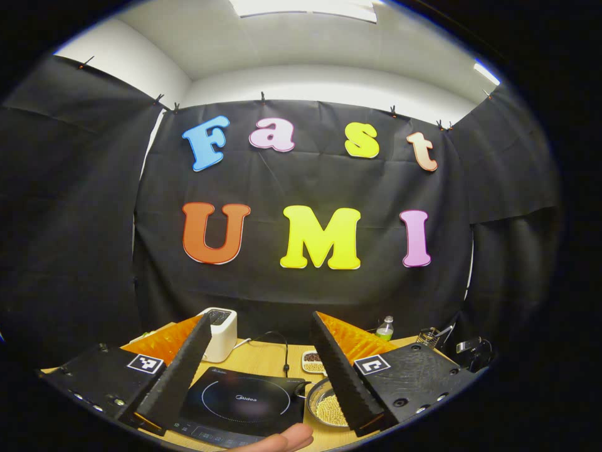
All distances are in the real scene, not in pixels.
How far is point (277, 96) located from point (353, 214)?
1.043m

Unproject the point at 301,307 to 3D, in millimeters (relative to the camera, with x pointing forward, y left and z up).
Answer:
(767, -15, -382)

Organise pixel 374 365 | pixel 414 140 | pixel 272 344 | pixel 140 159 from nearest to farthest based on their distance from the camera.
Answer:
pixel 374 365 → pixel 272 344 → pixel 140 159 → pixel 414 140

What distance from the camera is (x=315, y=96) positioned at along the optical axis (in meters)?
1.199

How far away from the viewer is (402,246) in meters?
0.820

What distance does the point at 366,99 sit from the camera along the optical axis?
114.8 centimetres

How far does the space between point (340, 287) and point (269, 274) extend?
305 mm

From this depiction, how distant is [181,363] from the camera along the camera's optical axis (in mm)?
63

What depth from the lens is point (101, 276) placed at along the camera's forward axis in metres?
0.487

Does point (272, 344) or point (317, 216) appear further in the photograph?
point (317, 216)

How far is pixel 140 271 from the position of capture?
68.0 centimetres

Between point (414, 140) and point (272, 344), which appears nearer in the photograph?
point (272, 344)

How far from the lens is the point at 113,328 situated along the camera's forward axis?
459mm

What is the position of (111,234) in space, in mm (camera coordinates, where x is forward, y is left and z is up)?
(566, 796, -38)

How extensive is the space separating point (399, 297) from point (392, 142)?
893 mm

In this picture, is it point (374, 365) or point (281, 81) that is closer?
point (374, 365)

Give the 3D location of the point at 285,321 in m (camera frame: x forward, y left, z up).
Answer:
(0.753, 0.049, -0.451)

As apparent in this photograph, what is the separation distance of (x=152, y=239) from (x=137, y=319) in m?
0.464

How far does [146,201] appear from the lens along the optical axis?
74.8 centimetres

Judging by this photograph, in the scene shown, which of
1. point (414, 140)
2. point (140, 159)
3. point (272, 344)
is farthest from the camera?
point (414, 140)

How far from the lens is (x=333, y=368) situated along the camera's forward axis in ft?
0.273

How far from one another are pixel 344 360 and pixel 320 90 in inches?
65.85

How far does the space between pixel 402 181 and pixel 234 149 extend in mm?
845
